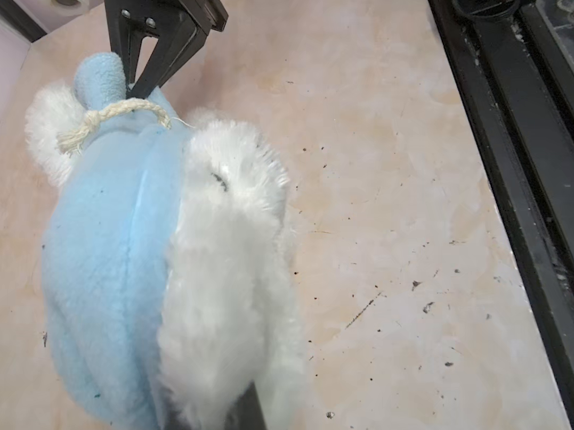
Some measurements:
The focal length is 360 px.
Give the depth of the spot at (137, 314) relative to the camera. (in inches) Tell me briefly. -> The camera is 3.4 in from the spot at (137, 314).
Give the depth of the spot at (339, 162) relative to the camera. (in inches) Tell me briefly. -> The camera is 12.5 in from the spot at (339, 162).
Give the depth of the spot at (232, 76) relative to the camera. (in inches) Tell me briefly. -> The camera is 15.8 in from the spot at (232, 76).
